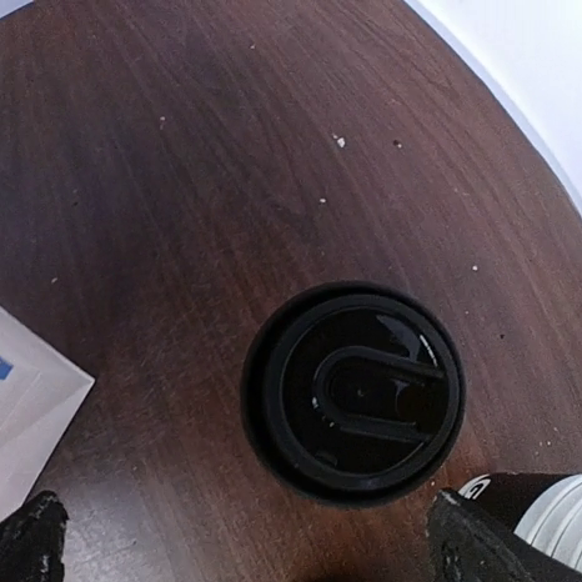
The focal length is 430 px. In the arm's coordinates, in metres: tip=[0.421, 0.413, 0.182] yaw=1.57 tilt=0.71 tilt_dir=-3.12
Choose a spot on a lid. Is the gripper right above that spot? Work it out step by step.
Lid: at (352, 374)
Going straight down, the gripper lands at: (252, 462)
Error right in the picture ≈ 0.037 m
Error up in the picture ≈ 0.042 m
Picture right, in the arm's axes = (cos(yaw), sin(yaw)) = (cos(1.57), sin(1.57)) = (0.001, 1.000)
Picture up, in the arm's axes = (-sin(yaw), cos(yaw)) = (-1.000, 0.001)
Move = error right × picture right + error up × picture up = 0.037 × (0.001, 1.000) + 0.042 × (-1.000, 0.001) = (-0.042, 0.037) m
New position = tip + move = (0.421, 0.413) + (-0.042, 0.037) = (0.379, 0.450) m
Length of the move = √((-0.042)² + 0.037²) = 0.056 m
Lined up (within 0.02 m)? 0.056 ≥ 0.02, so no
